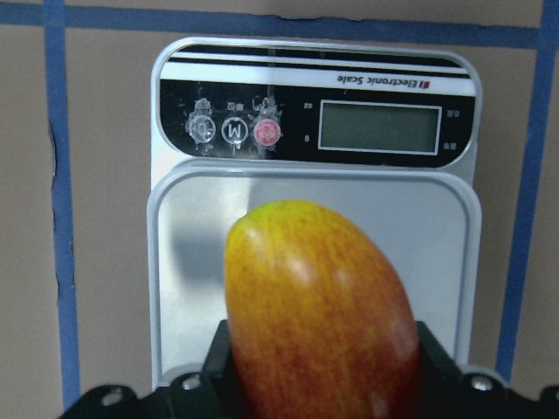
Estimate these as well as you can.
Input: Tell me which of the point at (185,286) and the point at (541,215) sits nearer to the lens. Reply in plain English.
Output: Pretty sure it's the point at (185,286).
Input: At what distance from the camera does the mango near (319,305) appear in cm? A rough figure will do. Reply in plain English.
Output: The depth is 12 cm.
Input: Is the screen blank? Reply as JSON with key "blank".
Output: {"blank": true}
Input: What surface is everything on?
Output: a brown surface with blue tape
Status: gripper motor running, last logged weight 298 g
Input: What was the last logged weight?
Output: 298 g
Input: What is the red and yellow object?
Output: a mango
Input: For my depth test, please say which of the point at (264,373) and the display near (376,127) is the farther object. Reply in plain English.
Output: The display near (376,127), I'd say.
